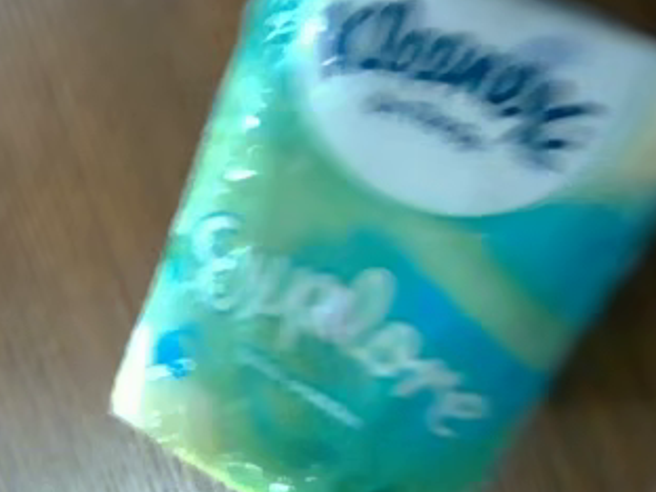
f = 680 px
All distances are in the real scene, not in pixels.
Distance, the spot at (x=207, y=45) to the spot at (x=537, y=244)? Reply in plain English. The real-world distance between the spot at (x=207, y=45) and the spot at (x=537, y=244) is approximately 6.1cm.
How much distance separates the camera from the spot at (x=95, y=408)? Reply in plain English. From the look of it, the spot at (x=95, y=408) is 12.8cm from the camera.
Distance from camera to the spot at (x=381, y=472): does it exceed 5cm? Yes.
